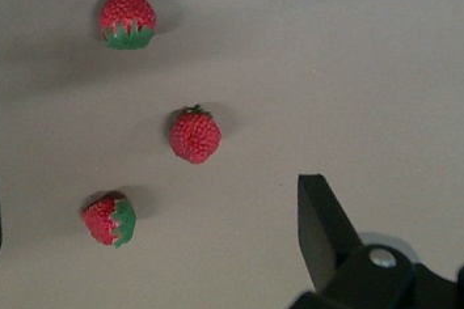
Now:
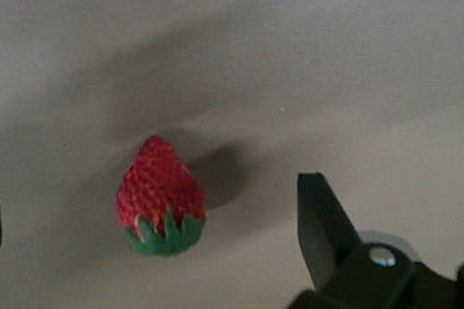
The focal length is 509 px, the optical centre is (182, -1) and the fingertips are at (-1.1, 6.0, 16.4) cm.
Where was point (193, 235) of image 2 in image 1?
[146, 38]
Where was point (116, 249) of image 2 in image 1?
[93, 58]
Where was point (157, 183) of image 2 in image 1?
[129, 5]
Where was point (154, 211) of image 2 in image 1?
[126, 19]
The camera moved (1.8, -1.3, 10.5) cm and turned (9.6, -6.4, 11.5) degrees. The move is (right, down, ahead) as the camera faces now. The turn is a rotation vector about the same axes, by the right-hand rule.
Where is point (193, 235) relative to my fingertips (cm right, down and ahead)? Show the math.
Match in image 1: (146, 38)
Lens distortion: small
With the camera's turn undone = (146, 38) rotated by (-9.6, 6.4, -11.5) degrees = (220, 126)
Shift in y = 126 - 235 = -109 px
Pixels from centre = 126 - (-1) = 127 px
Depth = (focal length × move down - pixels from centre × move ahead) / shift = (509 × (-1.3) - 127 × 10.5) / (-109) = (-661.7 - 1333.5) / (-109) = -1995.2 / (-109) = 18.3 cm
Right of the camera = (x - centre x) × depth / focal length = (193 - 182) × 18.3 / 509 = 0.4 cm
Down from the camera = (y - centre y) × depth / focal length = (235 - (-1)) × 18.3 / 509 = 8.5 cm
From the fingertips = (right, down, depth) - fingertips = (0.4, 8.5, 18.3) - (-1.1, 6.0, 16.4) = (1.5, 2.5, 1.9) cm
Is that point where the fingertips would close? no
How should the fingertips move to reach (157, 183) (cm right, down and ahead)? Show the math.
Match in image 1: (129, 5)
Lens distortion: small
With the camera's turn undone = (129, 5) rotated by (-9.6, 6.4, -11.5) degrees = (196, 95)
Shift in y = 95 - 183 = -88 px
Pixels from centre = 95 - (-1) = 96 px
Depth = (focal length × move down - pixels from centre × move ahead) / shift = (509 × (-1.3) - 96 × 10.5) / (-88) = (-661.7 - 1008) / (-88) = -1669.7 / (-88) = 19.0 cm
Right of the camera = (x - centre x) × depth / focal length = (157 - 182) × 19.0 / 509 = -0.9 cm
Down from the camera = (y - centre y) × depth / focal length = (183 - (-1)) × 19.0 / 509 = 6.9 cm
From the fingertips = (right, down, depth) - fingertips = (-0.9, 6.9, 19.0) - (-1.1, 6.0, 16.4) = (0.2, 0.9, 2.6) cm
Is that point where the fingertips would close? no
